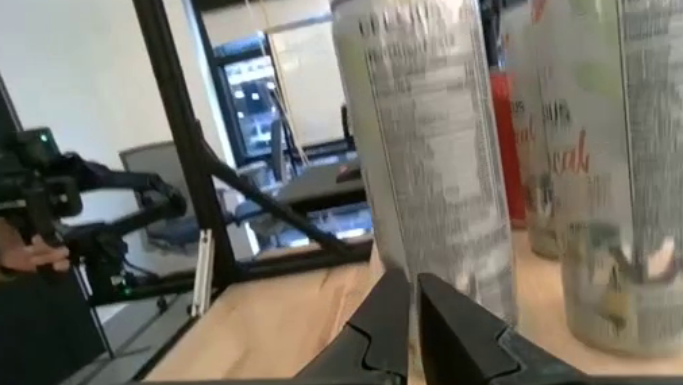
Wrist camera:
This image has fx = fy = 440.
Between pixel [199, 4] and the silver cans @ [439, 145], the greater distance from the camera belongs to pixel [199, 4].
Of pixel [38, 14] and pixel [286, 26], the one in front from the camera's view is pixel [38, 14].
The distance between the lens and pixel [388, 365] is 0.06 m.
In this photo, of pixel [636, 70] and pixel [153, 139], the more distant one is pixel [153, 139].
